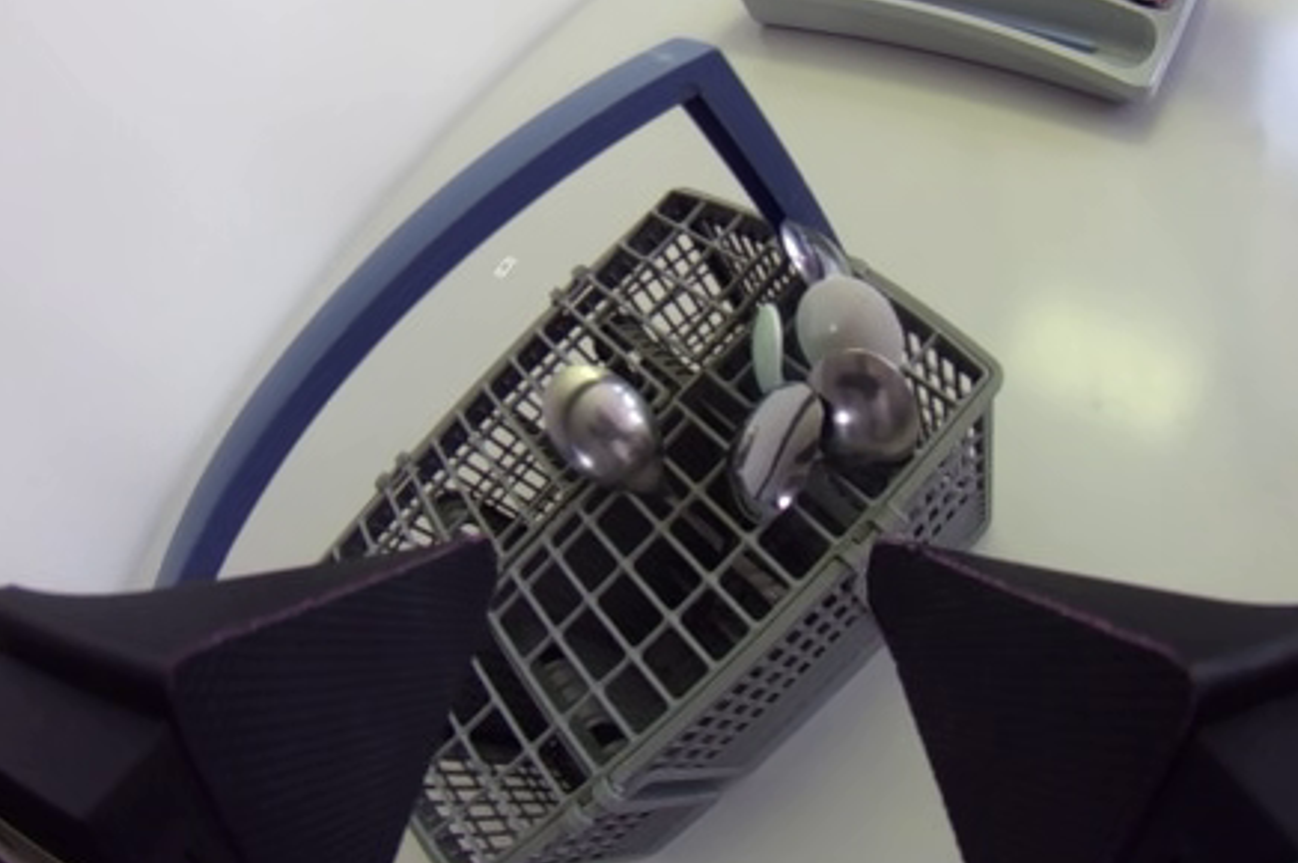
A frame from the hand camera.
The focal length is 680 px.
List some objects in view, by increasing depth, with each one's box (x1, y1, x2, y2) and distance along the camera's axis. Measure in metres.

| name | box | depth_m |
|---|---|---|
| metal spoon | [810, 348, 920, 461] | 0.155 |
| metal spoon | [729, 384, 825, 524] | 0.166 |
| metal spoon | [777, 220, 851, 286] | 0.173 |
| metal spoon | [545, 363, 661, 494] | 0.188 |

